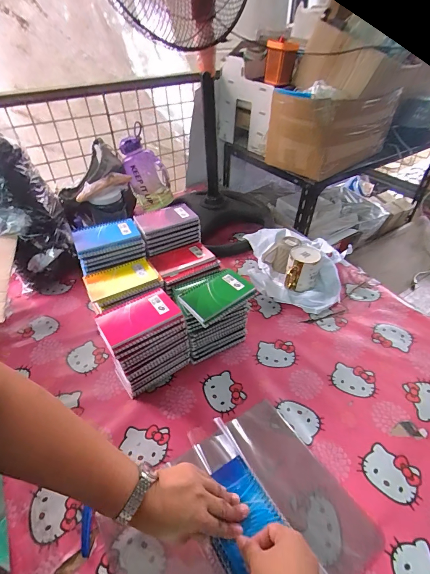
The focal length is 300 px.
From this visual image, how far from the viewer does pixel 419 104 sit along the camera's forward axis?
3.504ft

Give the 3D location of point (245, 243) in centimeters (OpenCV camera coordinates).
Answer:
(9.3, -13.4, 94.0)

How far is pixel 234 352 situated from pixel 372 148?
87.3 centimetres

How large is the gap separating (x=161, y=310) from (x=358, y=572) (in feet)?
1.517

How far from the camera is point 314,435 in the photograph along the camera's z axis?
532 mm

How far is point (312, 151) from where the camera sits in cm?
88.7

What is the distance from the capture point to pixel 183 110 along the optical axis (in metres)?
1.084

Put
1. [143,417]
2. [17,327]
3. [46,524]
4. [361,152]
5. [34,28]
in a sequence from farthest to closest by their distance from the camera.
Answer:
1. [34,28]
2. [361,152]
3. [17,327]
4. [143,417]
5. [46,524]

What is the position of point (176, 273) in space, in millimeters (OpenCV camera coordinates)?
(-83, -28, 653)

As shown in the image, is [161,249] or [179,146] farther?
[179,146]

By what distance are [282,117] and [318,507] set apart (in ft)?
3.080

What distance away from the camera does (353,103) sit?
831 mm

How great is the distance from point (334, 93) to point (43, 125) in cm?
83.3

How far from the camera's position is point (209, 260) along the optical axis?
0.677m

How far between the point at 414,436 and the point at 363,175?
1.398m

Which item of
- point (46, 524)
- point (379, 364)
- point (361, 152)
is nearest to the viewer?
point (46, 524)

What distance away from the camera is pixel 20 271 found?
77.4 cm

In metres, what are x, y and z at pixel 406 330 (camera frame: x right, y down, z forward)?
(0.437, 0.099, 0.694)

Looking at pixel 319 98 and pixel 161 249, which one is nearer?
pixel 161 249

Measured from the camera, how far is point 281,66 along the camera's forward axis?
1046mm

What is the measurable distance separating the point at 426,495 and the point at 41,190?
3.243 ft

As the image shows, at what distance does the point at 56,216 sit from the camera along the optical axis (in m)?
0.784
